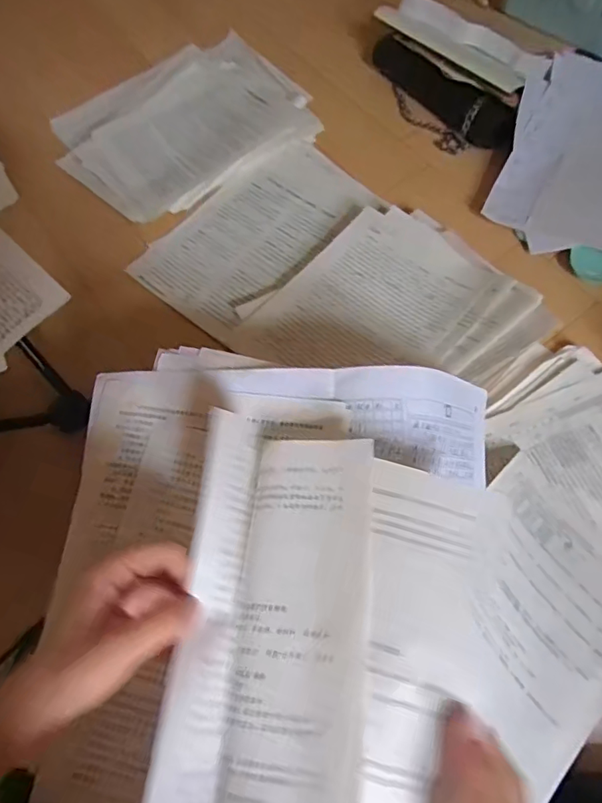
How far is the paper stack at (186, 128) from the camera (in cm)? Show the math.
Edges: (83, 185), (287, 76)
Physical size ≈ 35.0 cm
Size in pixels = √((287 − 83)² + (185 − 76)²) = 231 px
Focal length ≈ 510 px
Depth = focal length × physical size ÷ size in pixels = 510 × 35.0 ÷ 231 = 77.3 cm
